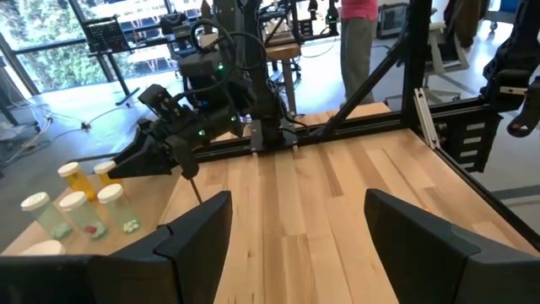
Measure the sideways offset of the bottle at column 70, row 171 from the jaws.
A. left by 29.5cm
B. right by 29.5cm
A
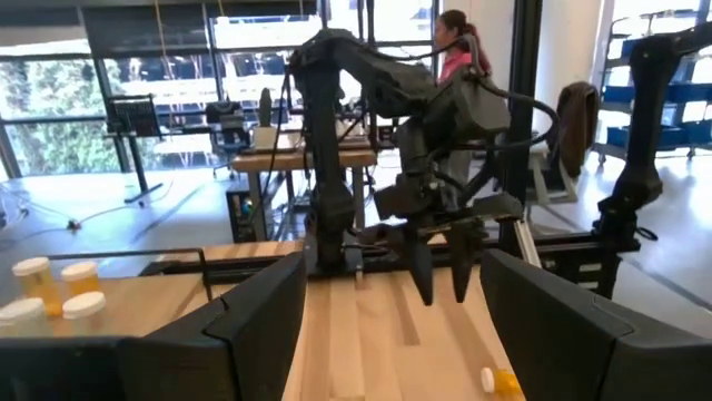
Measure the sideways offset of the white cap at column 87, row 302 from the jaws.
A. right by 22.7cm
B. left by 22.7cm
B
